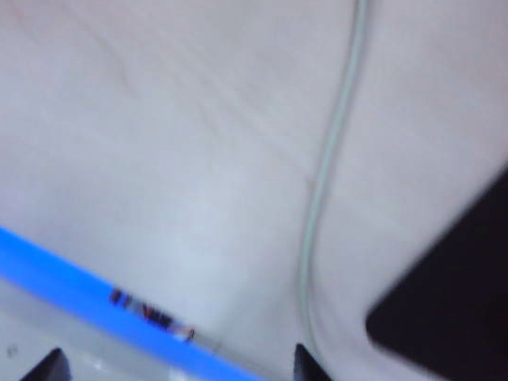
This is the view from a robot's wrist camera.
Prompt: What distance is the blue-edged book from the camera at (cm)?
Response: 22.3 cm

Prompt: Sideways move to line up with the blue-edged book, please. Give it in cm.
Response: Left by 7.9 cm

